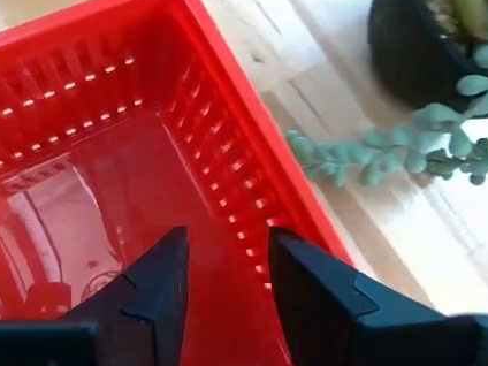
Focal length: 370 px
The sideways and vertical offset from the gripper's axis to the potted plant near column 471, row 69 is nine centimetres to the right and five centimetres up.
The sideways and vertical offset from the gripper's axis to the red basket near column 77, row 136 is six centimetres to the left and two centimetres up.
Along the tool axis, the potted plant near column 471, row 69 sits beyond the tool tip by four centimetres.
